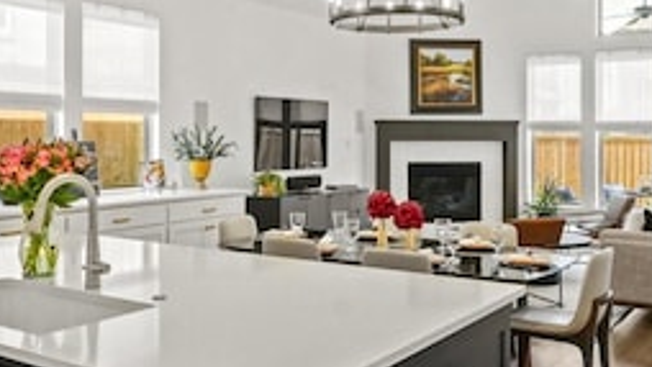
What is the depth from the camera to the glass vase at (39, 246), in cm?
252.3
